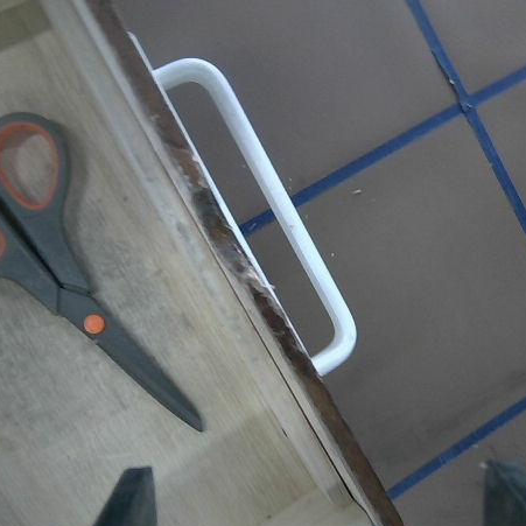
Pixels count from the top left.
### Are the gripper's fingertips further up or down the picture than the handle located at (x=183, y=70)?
down

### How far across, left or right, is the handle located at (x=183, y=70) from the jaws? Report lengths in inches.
2.2 left

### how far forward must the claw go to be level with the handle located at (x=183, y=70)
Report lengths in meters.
0.103

